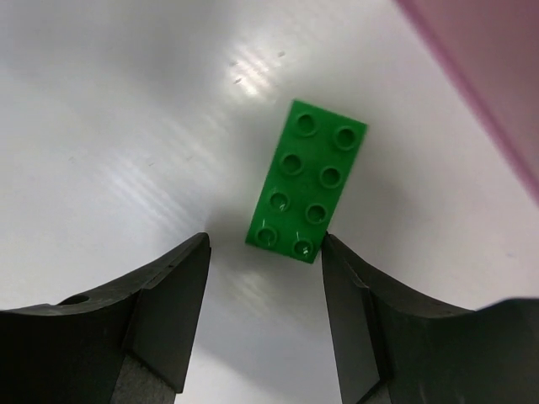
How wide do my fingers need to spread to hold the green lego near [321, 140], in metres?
Somewhere near 0.029 metres.

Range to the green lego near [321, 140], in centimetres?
I'd say 12.7 centimetres.

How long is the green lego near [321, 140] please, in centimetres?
Around 6.0 centimetres, longest side.

